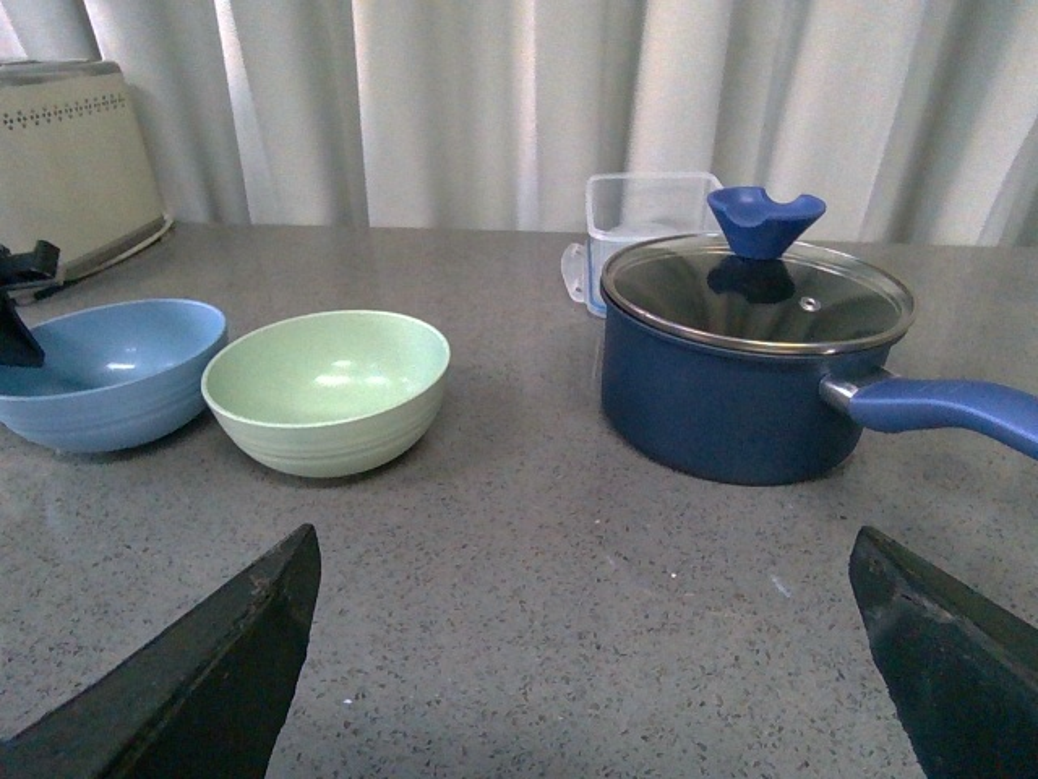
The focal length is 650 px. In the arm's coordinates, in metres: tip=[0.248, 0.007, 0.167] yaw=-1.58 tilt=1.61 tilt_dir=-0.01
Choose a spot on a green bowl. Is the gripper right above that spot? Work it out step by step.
Green bowl: pixel (323, 390)
Spot straight below the gripper: below the image
Error right in the image ≈ -0.141 m
Error up in the image ≈ 0.298 m
Image right, in the arm's axes = (cos(yaw), sin(yaw)) = (cos(-1.58), sin(-1.58)) = (-0.009, -1.000)
Image up, in the arm's axes = (-sin(yaw), cos(yaw)) = (1.000, -0.009)
Move = error right × image right + error up × image up = -0.141 × (-0.009, -1.000) + 0.298 × (1.000, -0.009) = (0.299, 0.138) m
New position = tip + move = (0.248, 0.007) + (0.299, 0.138) = (0.547, 0.145) m
Distance to move = √(0.299² + 0.138²) = 0.329 m
Lined up (within 0.02 m)? 0.329 ≥ 0.02, so no
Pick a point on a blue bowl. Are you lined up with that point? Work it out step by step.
Blue bowl: pixel (106, 372)
Spot straight below the gripper: below the image
Error right in the image ≈ -0.293 m
Error up in the image ≈ 0.313 m
Image right, in the arm's axes = (cos(yaw), sin(yaw)) = (cos(-1.58), sin(-1.58)) = (-0.009, -1.000)
Image up, in the arm's axes = (-sin(yaw), cos(yaw)) = (1.000, -0.009)
Move = error right × image right + error up × image up = -0.293 × (-0.009, -1.000) + 0.313 × (1.000, -0.009) = (0.316, 0.290) m
New position = tip + move = (0.248, 0.007) + (0.316, 0.290) = (0.564, 0.297) m
Distance to move = √(0.316² + 0.290²) = 0.429 m
Lined up (within 0.02 m)? 0.429 ≥ 0.02, so no
